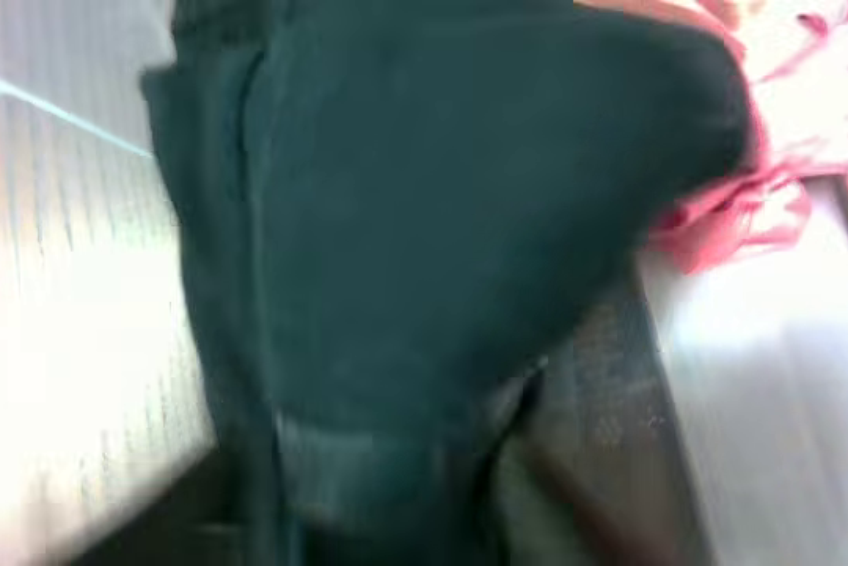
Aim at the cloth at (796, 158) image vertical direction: up
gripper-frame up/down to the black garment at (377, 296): up by 3.0 cm
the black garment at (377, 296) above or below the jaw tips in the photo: above
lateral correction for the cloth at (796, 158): right
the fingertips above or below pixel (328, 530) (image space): above
